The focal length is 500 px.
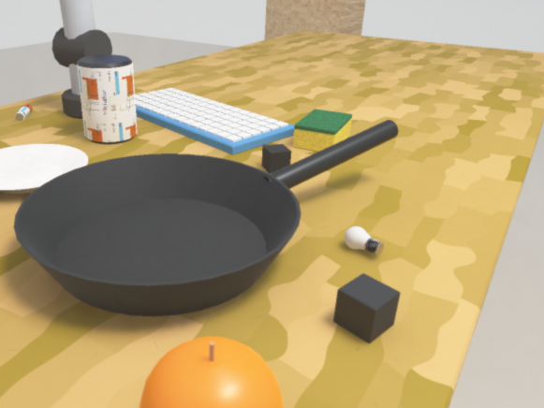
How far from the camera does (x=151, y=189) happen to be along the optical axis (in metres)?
0.52

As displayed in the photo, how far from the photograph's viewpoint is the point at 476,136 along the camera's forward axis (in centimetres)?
77.9

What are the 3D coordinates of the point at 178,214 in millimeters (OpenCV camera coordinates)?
(-94, 11, 496)

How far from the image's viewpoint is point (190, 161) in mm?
530

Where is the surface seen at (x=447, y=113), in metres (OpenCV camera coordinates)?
(0.293, -0.153, 0.882)

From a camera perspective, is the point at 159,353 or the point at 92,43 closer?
the point at 159,353

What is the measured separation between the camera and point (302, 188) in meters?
0.58

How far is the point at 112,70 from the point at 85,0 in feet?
0.55

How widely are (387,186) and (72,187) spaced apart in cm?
34.8

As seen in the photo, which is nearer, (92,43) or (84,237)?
(84,237)

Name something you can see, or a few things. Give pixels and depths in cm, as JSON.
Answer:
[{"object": "can", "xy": [108, 98], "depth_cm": 64.3}, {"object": "sponge", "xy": [321, 129], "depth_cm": 67.0}, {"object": "pan", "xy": [170, 225], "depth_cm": 47.4}]

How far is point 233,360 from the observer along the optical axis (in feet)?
0.79

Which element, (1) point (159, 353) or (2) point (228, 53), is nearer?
(1) point (159, 353)

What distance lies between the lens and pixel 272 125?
0.73 metres

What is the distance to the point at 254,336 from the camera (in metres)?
0.35

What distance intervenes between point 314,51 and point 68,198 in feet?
3.50

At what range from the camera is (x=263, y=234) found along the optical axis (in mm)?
469

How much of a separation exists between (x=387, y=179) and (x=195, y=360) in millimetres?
429
